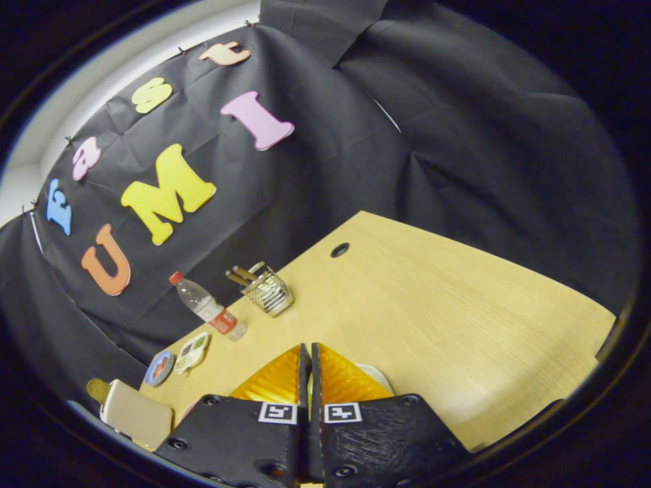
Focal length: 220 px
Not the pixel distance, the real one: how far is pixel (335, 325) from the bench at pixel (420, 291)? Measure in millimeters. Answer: 151 millimeters.
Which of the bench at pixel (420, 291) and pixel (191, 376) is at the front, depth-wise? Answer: The bench at pixel (420, 291).
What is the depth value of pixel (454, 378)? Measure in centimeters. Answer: 14.8 centimeters.
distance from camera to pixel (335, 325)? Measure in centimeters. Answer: 33.9 centimeters.
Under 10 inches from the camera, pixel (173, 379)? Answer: No.
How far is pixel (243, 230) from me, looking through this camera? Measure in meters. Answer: 0.771 meters.
